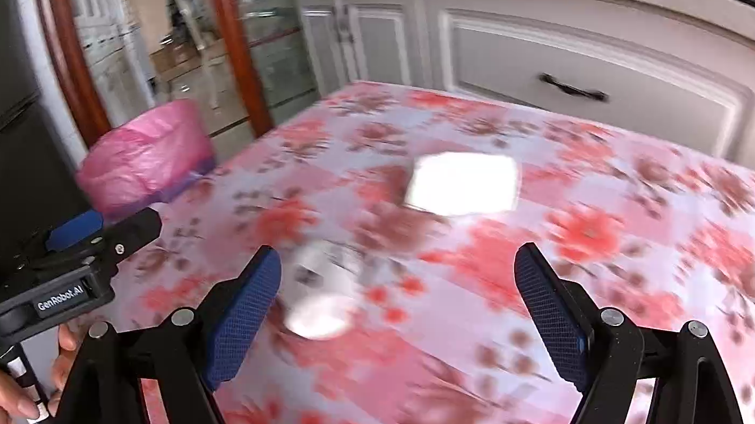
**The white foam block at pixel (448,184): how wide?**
approximately 2.1 inches

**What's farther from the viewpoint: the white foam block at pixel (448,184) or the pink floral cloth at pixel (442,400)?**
the white foam block

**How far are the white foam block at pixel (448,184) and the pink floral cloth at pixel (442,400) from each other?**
approximately 6.5 inches

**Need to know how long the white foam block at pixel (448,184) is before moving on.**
approximately 3.7 inches

